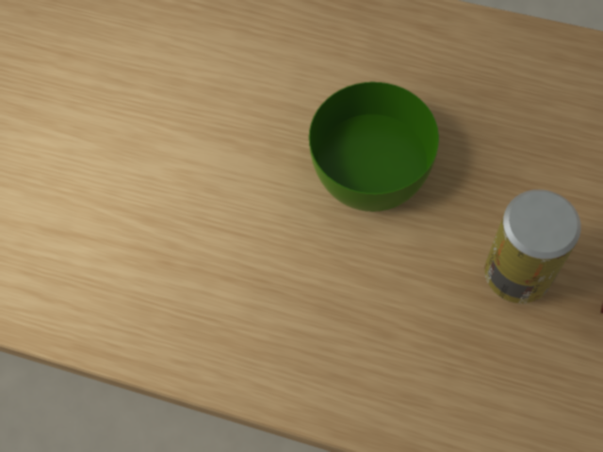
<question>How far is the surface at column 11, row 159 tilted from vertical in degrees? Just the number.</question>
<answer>90</answer>
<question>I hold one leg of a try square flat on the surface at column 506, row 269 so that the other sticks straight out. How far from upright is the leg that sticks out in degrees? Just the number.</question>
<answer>90</answer>
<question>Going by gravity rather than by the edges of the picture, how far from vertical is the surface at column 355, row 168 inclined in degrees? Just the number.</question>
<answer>90</answer>
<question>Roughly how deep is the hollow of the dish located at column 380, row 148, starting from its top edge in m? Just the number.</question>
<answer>0.05</answer>
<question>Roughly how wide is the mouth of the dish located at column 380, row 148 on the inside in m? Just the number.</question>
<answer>0.13</answer>
